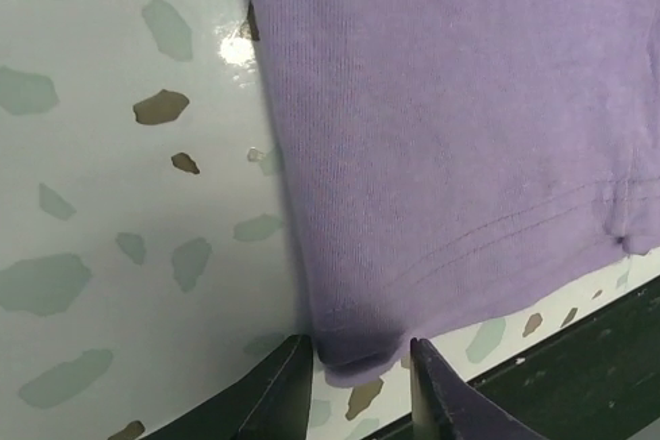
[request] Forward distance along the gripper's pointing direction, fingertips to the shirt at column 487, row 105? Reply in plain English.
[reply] The axial distance from the jaws to the shirt at column 487, row 105 is 0.039 m.
